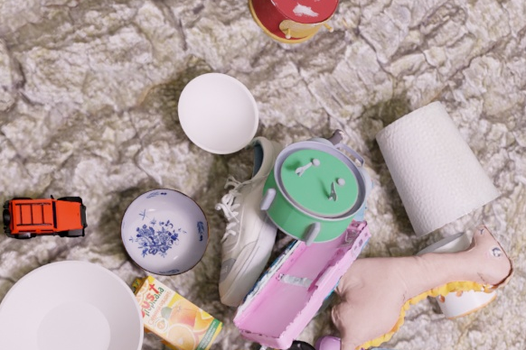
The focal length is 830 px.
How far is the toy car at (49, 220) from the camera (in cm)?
101.2
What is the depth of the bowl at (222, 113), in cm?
111.6
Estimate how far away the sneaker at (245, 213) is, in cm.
109.8
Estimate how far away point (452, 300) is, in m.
1.17
